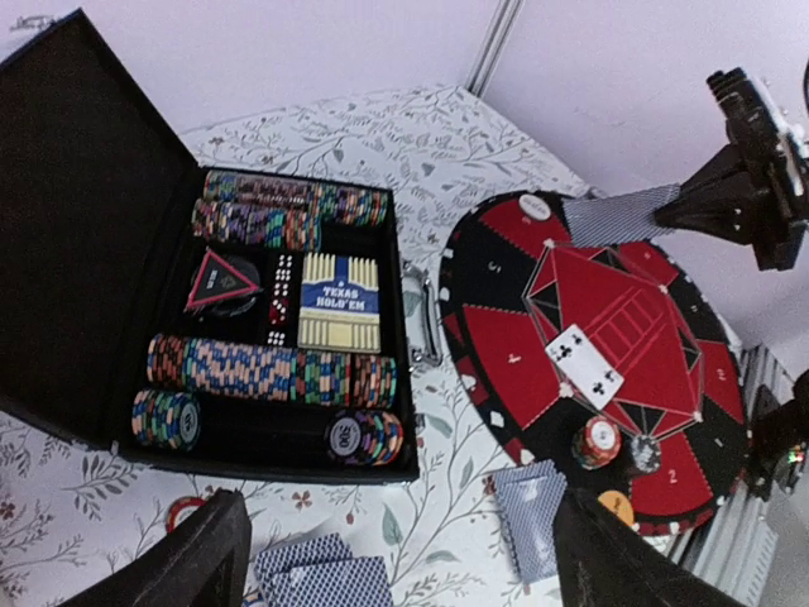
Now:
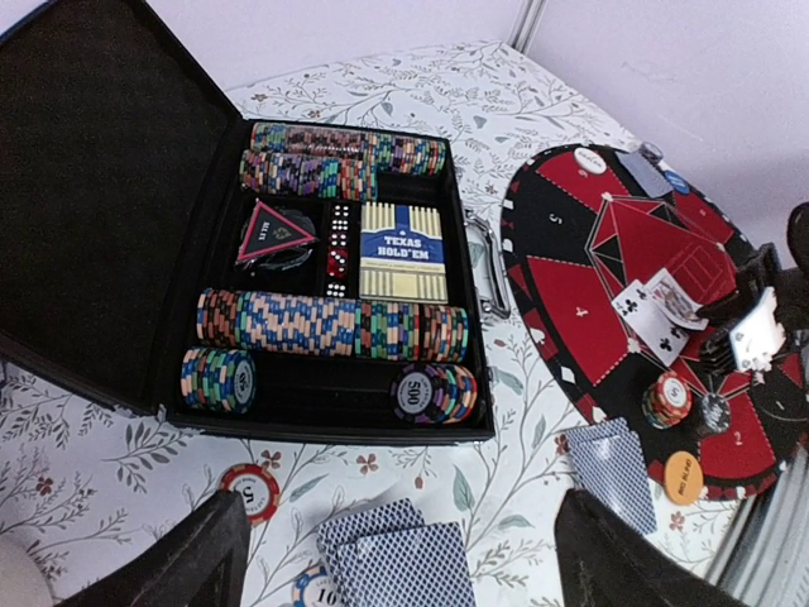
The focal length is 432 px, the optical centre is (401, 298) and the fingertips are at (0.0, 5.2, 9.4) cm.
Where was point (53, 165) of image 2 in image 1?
[19, 210]
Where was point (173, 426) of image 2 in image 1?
[125, 460]
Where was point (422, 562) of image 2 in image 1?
[350, 592]
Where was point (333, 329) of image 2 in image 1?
[270, 377]
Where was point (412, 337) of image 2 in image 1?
[343, 385]
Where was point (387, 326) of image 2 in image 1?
[320, 375]
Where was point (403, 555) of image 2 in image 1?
[333, 585]
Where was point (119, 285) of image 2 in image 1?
[77, 327]
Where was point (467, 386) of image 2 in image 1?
[393, 431]
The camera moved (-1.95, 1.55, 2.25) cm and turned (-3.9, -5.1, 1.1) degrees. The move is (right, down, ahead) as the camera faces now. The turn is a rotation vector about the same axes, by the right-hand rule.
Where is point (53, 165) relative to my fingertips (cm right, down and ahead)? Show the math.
In image 1: (19, 210)
Lens distortion: too large to triangulate
Depth ≈ 18.7 cm
Right of the camera ≈ -20.3 cm
Down from the camera ≈ -7.8 cm
From the fingertips = (right, down, depth) - fingertips = (-20.3, -7.8, 18.7) - (0.0, 5.2, 9.4) = (-20.3, -13.0, 9.3) cm
Is that point where the fingertips would close? no
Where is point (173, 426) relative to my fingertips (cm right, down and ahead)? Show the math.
In image 1: (125, 460)
Lens distortion: too large to triangulate
Depth ≈ 23.1 cm
Right of the camera ≈ -13.9 cm
Down from the camera ≈ 7.9 cm
From the fingertips = (right, down, depth) - fingertips = (-13.9, 7.9, 23.1) - (0.0, 5.2, 9.4) = (-13.9, 2.7, 13.7) cm
Is that point where the fingertips would close? no
